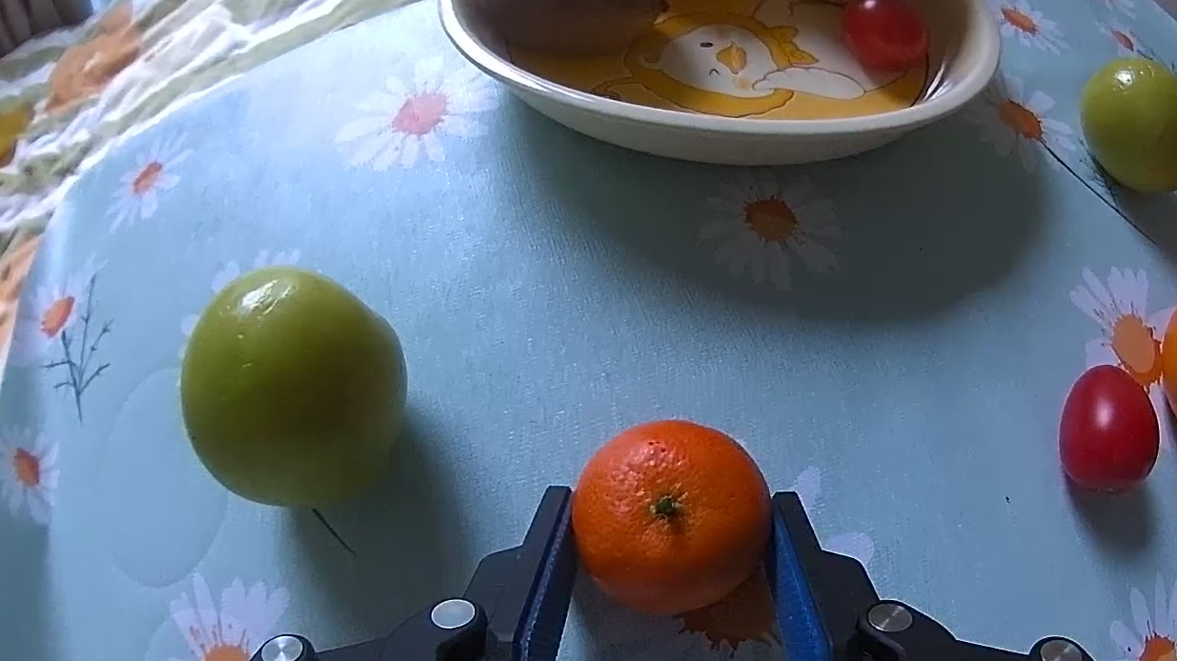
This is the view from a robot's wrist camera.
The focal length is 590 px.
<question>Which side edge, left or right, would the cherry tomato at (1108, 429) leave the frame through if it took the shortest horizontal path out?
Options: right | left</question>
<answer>right</answer>
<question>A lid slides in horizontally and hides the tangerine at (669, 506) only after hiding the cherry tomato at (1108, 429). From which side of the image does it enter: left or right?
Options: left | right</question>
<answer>right</answer>
